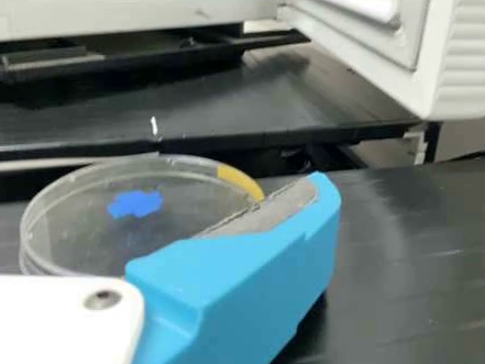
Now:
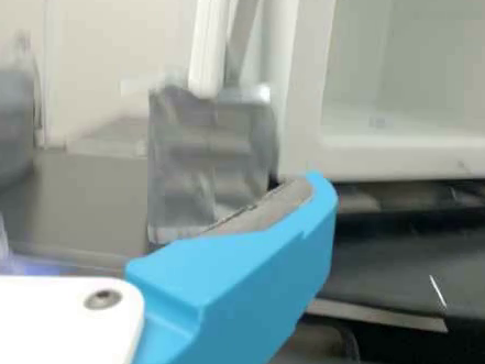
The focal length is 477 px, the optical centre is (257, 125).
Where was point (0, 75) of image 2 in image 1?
out of view
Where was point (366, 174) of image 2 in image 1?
[93, 28]
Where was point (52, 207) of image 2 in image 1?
out of view
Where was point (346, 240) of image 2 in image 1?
[72, 97]
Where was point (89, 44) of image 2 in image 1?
out of view
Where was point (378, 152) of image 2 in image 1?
[102, 2]
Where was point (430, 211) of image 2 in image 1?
[164, 58]
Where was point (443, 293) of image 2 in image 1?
[160, 124]
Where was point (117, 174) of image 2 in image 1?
out of view
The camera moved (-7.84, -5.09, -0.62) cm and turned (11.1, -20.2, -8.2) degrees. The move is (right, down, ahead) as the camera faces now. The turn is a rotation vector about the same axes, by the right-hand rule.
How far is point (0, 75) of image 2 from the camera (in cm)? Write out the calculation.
Match in image 1: out of view, so can't triangulate
Depth ≈ 40.7 cm
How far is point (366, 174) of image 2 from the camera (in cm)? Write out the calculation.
Match in image 1: (93, 28)
Lens distortion: small
Without the rotation = (93, 28) rotated by (-11.1, 20.2, 8.2) degrees = (277, 116)
Parallax in x = 277 - 366 = -89 px
Pixels from centre = 277 - 257 = 20 px
Depth = (focal length * move right - pixels from centre * move ahead) / parallax = (477 * (-7.84) - 20 * (-0.62)) / (-89) = (-3739.68 - (-12.4)) / (-89) = -3727.28 / (-89) = 41.9 cm
